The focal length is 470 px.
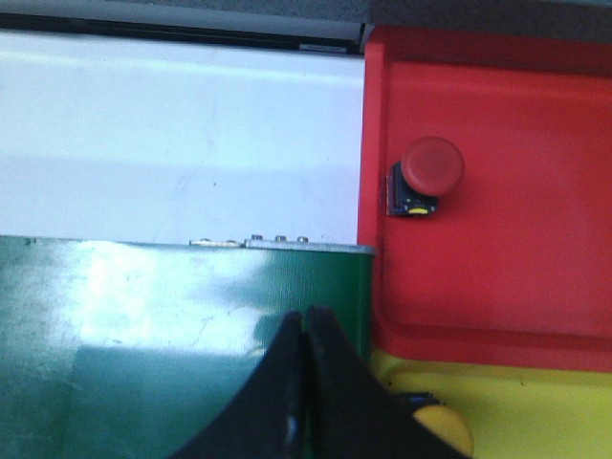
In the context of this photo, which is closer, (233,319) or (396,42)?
(233,319)

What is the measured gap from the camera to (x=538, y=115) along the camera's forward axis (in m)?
0.376

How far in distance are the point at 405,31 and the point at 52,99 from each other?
27.8 centimetres

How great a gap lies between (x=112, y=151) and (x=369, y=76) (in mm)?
204

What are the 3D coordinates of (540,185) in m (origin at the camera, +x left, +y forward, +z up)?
(-0.181, 0.362, 0.025)

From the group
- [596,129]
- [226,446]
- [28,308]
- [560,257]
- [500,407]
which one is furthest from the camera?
[596,129]

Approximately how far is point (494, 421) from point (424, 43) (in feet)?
0.908

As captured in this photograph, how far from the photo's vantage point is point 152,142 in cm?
36.7

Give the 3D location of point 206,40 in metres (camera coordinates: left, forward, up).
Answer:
(0.079, 0.386, 0.145)

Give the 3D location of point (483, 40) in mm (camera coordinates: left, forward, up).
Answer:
(-134, 353, 132)

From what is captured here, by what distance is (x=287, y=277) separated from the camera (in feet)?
0.902

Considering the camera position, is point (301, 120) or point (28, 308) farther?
point (301, 120)

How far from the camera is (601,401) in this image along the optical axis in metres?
0.327

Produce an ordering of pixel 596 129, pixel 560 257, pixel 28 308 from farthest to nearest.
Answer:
pixel 596 129, pixel 560 257, pixel 28 308

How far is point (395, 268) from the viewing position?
1.124ft

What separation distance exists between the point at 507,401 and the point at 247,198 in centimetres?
23.1

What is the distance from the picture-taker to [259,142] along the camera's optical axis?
369 millimetres

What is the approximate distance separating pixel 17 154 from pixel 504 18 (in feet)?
1.187

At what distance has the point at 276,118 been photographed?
14.78 inches

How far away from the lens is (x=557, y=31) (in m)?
0.323

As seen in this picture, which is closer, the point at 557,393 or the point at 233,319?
the point at 233,319

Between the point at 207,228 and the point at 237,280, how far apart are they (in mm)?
88

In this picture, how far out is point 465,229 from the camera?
1.156ft
